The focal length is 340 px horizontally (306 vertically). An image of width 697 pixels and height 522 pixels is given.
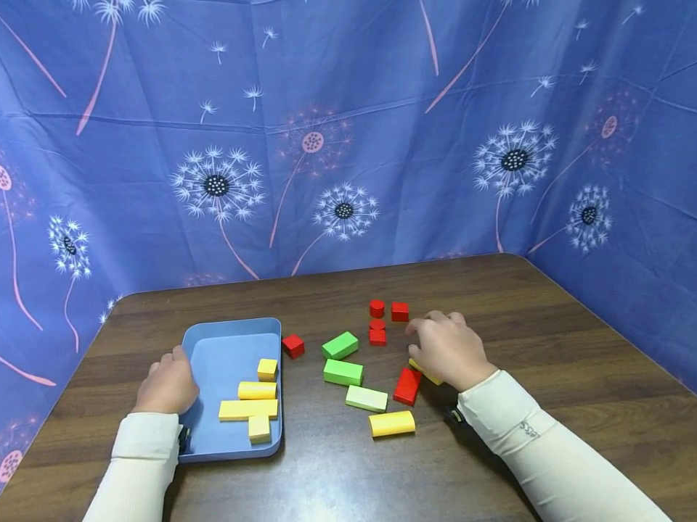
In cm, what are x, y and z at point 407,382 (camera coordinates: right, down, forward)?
(9.4, 21.8, 56.7)

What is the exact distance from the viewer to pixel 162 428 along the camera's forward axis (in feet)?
1.284

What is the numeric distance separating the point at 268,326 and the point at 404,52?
1.943ft

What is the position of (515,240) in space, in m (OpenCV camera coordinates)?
(0.419, -0.059, 0.941)

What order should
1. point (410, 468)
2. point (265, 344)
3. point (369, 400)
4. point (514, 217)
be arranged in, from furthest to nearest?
point (514, 217) → point (265, 344) → point (369, 400) → point (410, 468)

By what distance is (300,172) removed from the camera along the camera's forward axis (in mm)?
667

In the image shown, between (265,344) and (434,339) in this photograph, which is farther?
(265,344)

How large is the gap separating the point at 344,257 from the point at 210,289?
34.9 cm

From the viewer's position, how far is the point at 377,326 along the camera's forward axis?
677 mm

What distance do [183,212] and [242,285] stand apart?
0.260 metres

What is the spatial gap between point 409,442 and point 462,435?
0.077 metres

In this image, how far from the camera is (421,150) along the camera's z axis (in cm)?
72.2

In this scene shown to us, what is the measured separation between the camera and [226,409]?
0.497m

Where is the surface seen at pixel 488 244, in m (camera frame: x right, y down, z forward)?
(0.350, -0.047, 0.925)

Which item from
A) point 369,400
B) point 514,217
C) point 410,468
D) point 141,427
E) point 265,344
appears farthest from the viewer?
point 514,217

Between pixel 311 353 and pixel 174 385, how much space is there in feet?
0.845

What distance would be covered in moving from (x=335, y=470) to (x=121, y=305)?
63.3cm

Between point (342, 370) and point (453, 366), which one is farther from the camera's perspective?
point (342, 370)

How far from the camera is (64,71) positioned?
471 mm

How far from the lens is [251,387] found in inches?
20.68

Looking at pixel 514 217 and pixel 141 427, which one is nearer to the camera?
pixel 141 427

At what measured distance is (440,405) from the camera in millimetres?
548

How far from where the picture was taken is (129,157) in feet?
1.877
